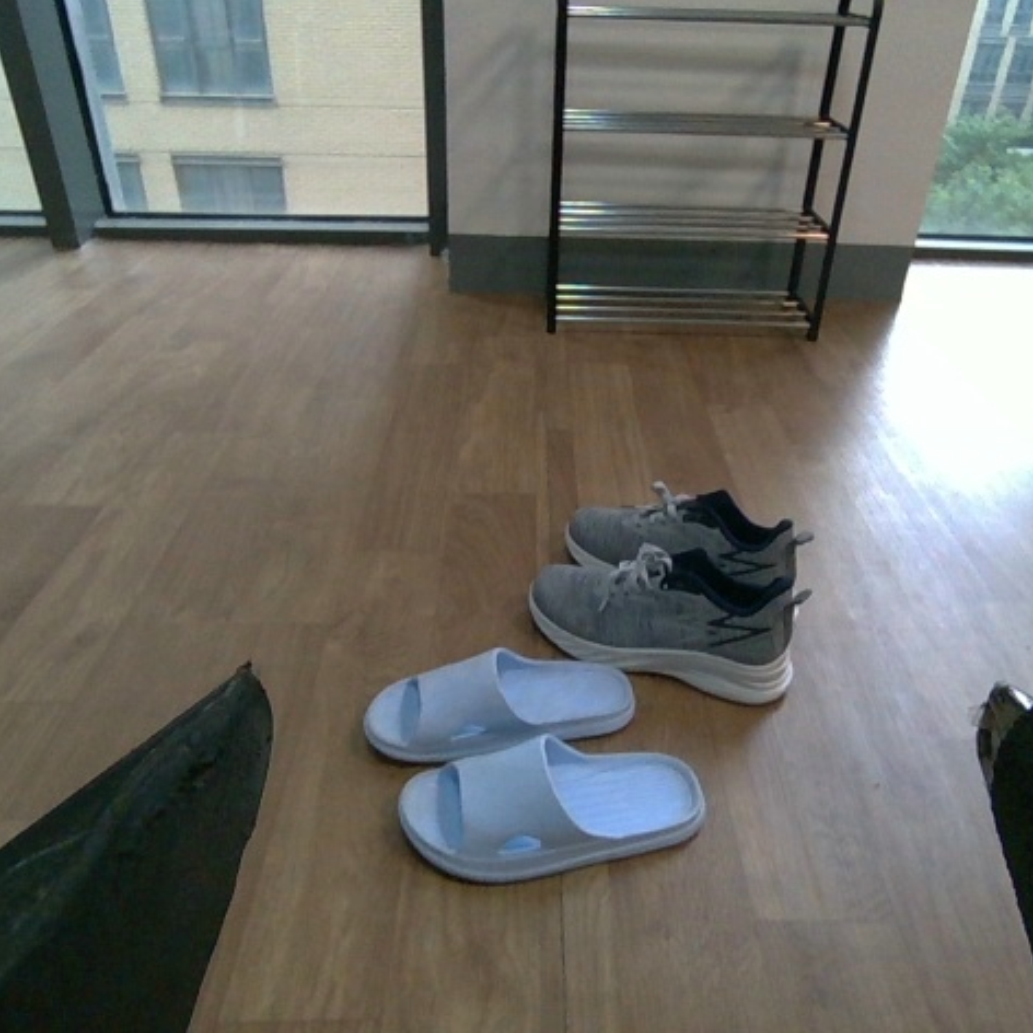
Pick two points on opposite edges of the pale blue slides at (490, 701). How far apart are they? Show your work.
True size ≈ 21.9 cm
Opposite edges: (365, 722), (626, 680)
Size in pixels = √((626 − 365)² + (722 − 680)²) = 264 px
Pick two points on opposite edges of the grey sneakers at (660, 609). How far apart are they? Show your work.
True size ≈ 23.3 cm
Opposite edges: (538, 576), (790, 645)
Size in pixels = √((790 − 538)² + (645 − 576)²) = 261 px
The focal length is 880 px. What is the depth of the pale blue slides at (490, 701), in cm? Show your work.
Distance from the camera = focal length × true size ÷ size in pixels = 880 × 21.9 ÷ 264 = 73.0 cm
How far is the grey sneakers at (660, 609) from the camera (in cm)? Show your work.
Distance from the camera = focal length × true size ÷ size in pixels = 880 × 23.3 ÷ 261 = 78.6 cm
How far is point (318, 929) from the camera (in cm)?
57.7
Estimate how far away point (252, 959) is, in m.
0.559
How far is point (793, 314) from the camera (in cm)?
160.7
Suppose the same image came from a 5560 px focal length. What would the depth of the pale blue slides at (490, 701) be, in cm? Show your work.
Distance from the camera = focal length × true size ÷ size in pixels = 5560 × 21.9 ÷ 264 = 461.2 cm
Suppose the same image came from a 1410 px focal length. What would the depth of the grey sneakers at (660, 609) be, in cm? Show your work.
Distance from the camera = focal length × true size ÷ size in pixels = 1410 × 23.3 ÷ 261 = 125.9 cm
